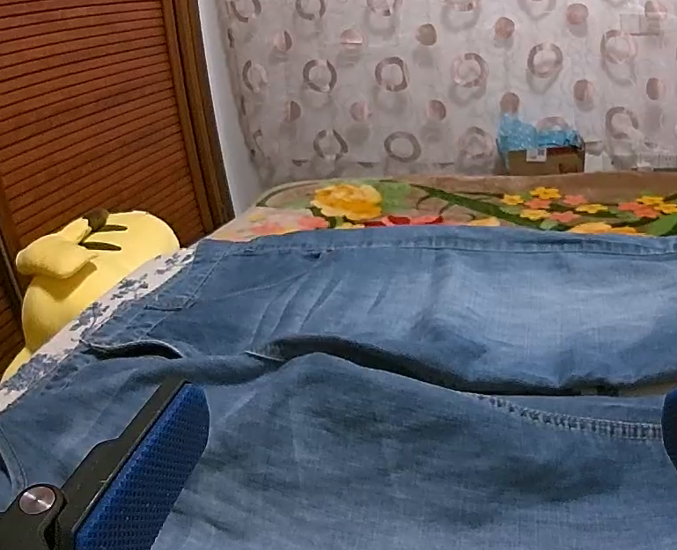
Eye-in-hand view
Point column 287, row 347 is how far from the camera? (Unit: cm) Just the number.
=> 38.0
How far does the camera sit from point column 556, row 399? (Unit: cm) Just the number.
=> 27.9
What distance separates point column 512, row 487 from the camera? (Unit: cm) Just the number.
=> 24.9
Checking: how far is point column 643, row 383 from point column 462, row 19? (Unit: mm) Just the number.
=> 1926
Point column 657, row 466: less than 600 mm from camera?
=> yes
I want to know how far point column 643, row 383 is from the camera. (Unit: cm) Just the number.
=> 30.0
